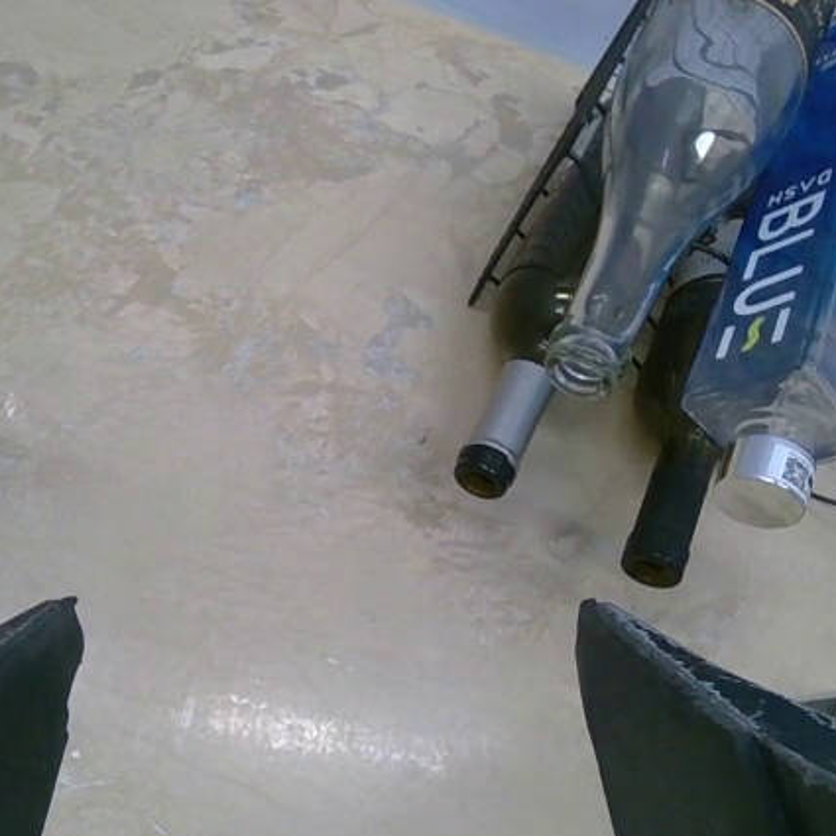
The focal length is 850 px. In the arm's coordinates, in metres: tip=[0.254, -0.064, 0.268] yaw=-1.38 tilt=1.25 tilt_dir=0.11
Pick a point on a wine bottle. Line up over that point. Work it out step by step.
Wine bottle: at (711, 83)
Where the gripper would land: (201, 750)
Offset right in the picture ≈ 0.179 m
Offset up in the picture ≈ 0.262 m
Picture right, in the arm's axes = (cos(yaw), sin(yaw)) = (cos(-1.38), sin(-1.38)) = (0.190, -0.982)
Picture up, in the arm's axes = (-sin(yaw), cos(yaw)) = (0.982, 0.190)
Move = offset right · picture right + offset up · picture up = 0.179 · (0.190, -0.982) + 0.262 · (0.982, 0.190) = (0.291, -0.126) m
Goal = tip + move = (0.254, -0.064) + (0.291, -0.126) = (0.545, -0.190) m
Length of the move = √(0.291² + (-0.126)²) = 0.317 m
Lined up already (within 0.02 m)? 0.317 ≥ 0.02, so no
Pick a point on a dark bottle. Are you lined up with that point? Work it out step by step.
Dark bottle: at (541, 276)
Where the gripper would land: (201, 750)
Offset right in the picture ≈ 0.149 m
Offset up in the picture ≈ 0.233 m
Picture right, in the arm's axes = (cos(yaw), sin(yaw)) = (cos(-1.38), sin(-1.38)) = (0.190, -0.982)
Picture up, in the arm's axes = (-sin(yaw), cos(yaw)) = (0.982, 0.190)
Move = offset right · picture right + offset up · picture up = 0.149 · (0.190, -0.982) + 0.233 · (0.982, 0.190) = (0.257, -0.102) m
Goal = tip + move = (0.254, -0.064) + (0.257, -0.102) = (0.511, -0.166) m
Length of the move = √(0.257² + (-0.102)²) = 0.277 m
Lined up (within 0.02 m)? 0.277 ≥ 0.02, so no
